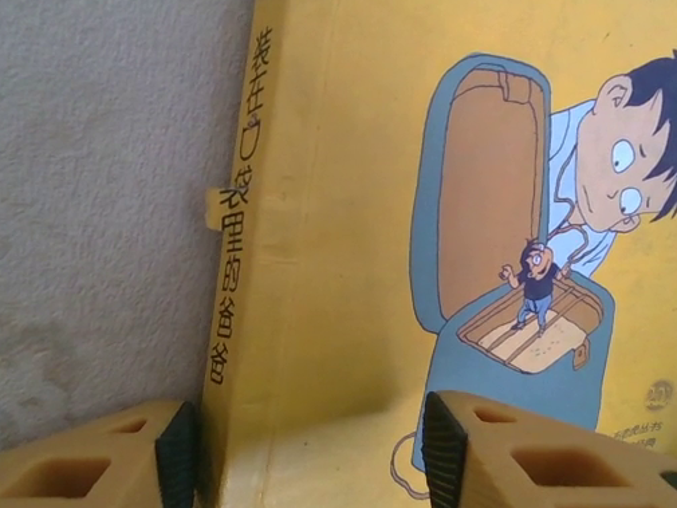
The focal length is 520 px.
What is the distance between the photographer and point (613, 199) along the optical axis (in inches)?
5.18

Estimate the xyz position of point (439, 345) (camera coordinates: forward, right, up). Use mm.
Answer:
(110, 20, -18)

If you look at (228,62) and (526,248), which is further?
(526,248)

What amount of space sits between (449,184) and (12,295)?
78mm

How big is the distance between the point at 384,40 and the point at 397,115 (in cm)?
1.3

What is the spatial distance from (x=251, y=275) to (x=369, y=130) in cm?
3.2

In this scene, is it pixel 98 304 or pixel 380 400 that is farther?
pixel 380 400

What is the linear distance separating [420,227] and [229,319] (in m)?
0.040

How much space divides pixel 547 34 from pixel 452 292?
57 millimetres

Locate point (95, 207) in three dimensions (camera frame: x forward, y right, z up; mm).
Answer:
(79, -38, 7)

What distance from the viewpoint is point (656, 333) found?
0.507 ft

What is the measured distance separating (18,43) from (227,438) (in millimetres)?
69

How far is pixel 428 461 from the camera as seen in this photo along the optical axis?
9.4 cm

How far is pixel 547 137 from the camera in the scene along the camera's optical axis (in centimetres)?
11.5

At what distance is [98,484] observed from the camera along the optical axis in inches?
2.49

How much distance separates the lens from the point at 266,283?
8.5cm

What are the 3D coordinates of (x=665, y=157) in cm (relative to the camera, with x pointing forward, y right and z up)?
(13.9, 8.4, 2.5)

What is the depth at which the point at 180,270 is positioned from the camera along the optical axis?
0.291 feet

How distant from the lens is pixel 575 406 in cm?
14.1

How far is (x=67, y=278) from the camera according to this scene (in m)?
0.079

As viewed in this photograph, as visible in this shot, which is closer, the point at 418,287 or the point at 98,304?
the point at 98,304
